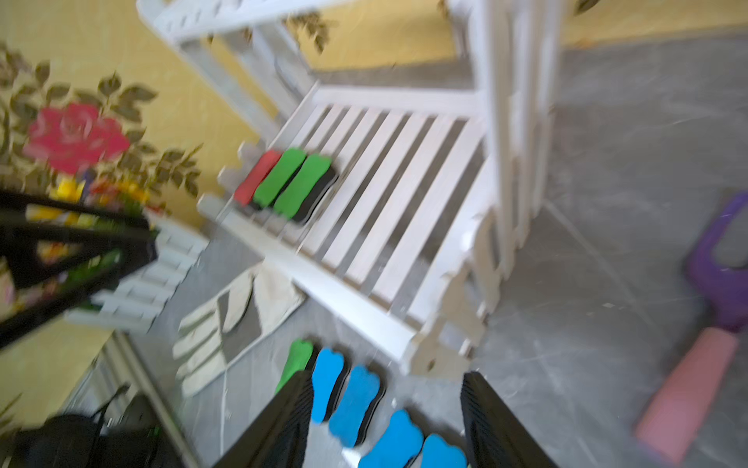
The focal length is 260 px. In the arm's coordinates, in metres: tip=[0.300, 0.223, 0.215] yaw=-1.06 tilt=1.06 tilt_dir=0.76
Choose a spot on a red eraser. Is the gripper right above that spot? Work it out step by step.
Red eraser: at (269, 160)
Where the gripper would land: (469, 400)
Error right in the picture: about -0.169 m
Error up in the picture: about 0.226 m
Picture right, in the arm's axes = (cos(yaw), sin(yaw)) = (cos(-1.06), sin(-1.06)) = (0.489, -0.872)
Picture up, in the arm's axes = (-sin(yaw), cos(yaw)) = (0.872, 0.489)
Move = error right * picture right + error up * picture up = -0.169 * (0.489, -0.872) + 0.226 * (0.872, 0.489) = (0.114, 0.258) m
New position = tip + move = (0.300, 0.223) + (0.114, 0.258) = (0.414, 0.481) m
Length of the move = sqrt(0.114^2 + 0.258^2) = 0.282 m
Lined up (within 0.02 m)? 0.282 >= 0.02, so no
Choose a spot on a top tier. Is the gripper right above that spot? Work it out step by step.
Top tier: at (185, 20)
Where the gripper would land: (469, 400)
Error right in the picture: about -0.131 m
Error up in the picture: about 0.226 m
Picture right, in the arm's axes = (cos(yaw), sin(yaw)) = (cos(-1.06), sin(-1.06)) = (0.489, -0.872)
Picture up, in the arm's axes = (-sin(yaw), cos(yaw)) = (0.872, 0.489)
Move = error right * picture right + error up * picture up = -0.131 * (0.489, -0.872) + 0.226 * (0.872, 0.489) = (0.133, 0.225) m
New position = tip + move = (0.300, 0.223) + (0.133, 0.225) = (0.433, 0.448) m
Length of the move = sqrt(0.133^2 + 0.225^2) = 0.261 m
Lined up (within 0.02 m)? 0.261 >= 0.02, so no
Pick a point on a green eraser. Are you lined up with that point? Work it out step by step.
Green eraser: at (292, 160)
Where the gripper would land: (469, 400)
Error right in the picture: about -0.133 m
Error up in the picture: about 0.211 m
Picture right, in the arm's axes = (cos(yaw), sin(yaw)) = (cos(-1.06), sin(-1.06)) = (0.489, -0.872)
Picture up, in the arm's axes = (-sin(yaw), cos(yaw)) = (0.872, 0.489)
Move = error right * picture right + error up * picture up = -0.133 * (0.489, -0.872) + 0.211 * (0.872, 0.489) = (0.119, 0.219) m
New position = tip + move = (0.300, 0.223) + (0.119, 0.219) = (0.419, 0.442) m
Length of the move = sqrt(0.119^2 + 0.219^2) = 0.249 m
Lined up (within 0.02 m)? 0.249 >= 0.02, so no
